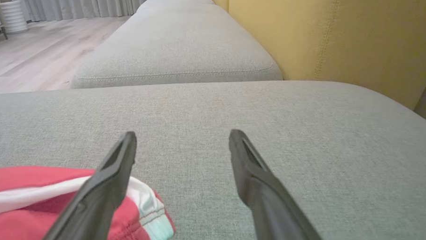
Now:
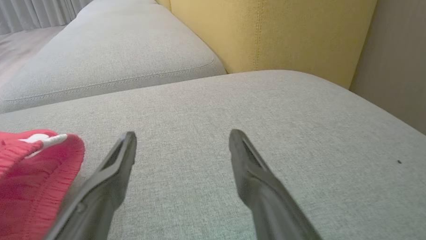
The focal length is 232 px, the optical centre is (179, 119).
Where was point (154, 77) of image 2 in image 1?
[214, 75]
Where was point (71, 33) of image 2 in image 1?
[136, 25]
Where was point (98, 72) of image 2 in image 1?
[162, 63]
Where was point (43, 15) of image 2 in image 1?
[104, 6]
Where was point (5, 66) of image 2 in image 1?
[67, 48]
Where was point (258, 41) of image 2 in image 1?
[323, 52]
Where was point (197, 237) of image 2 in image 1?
hidden
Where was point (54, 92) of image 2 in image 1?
[122, 77]
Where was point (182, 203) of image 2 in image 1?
hidden
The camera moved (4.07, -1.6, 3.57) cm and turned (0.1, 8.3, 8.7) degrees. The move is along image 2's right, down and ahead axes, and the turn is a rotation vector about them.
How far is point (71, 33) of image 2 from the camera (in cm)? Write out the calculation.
Match in image 1: (136, 25)
Lens distortion: small
Without the rotation = (136, 25) rotated by (-0.1, -8.3, -8.7) degrees = (86, 32)
Disparity in x = 86 − 71 = 15 px
Pixels from centre = 86 − 179 = -93 px
Depth = (focal length × move right − pixels from centre × move ahead) ÷ disparity = (232 × 4.07 − (-93) × 3.57) ÷ 15 = (944.24 − (-332.01)) ÷ 15 = 1276.25 ÷ 15 = 85.1 cm
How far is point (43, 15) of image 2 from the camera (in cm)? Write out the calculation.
Match in image 1: (104, 6)
Lens distortion: small
Without the rotation = (104, 6) rotated by (-0.1, -8.3, -8.7) degrees = (47, 15)
Disparity in x = 47 − 43 = 4 px, too small to triangulate
Depth by eye ≈ 314.4 cm
